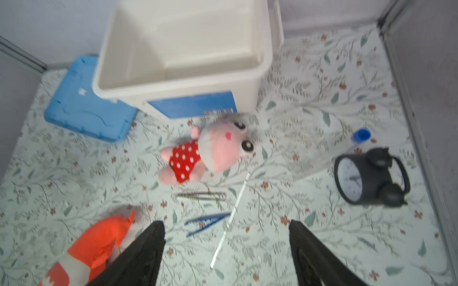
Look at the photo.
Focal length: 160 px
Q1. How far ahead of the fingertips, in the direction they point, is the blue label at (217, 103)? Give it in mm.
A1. 286 millimeters

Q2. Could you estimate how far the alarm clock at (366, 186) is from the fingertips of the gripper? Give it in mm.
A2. 270 millimeters

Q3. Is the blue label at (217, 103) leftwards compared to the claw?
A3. yes

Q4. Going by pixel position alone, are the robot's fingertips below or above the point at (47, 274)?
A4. above

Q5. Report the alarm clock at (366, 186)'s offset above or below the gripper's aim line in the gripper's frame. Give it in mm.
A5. down: 87 millimeters

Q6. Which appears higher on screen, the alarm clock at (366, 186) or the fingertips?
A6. the alarm clock at (366, 186)

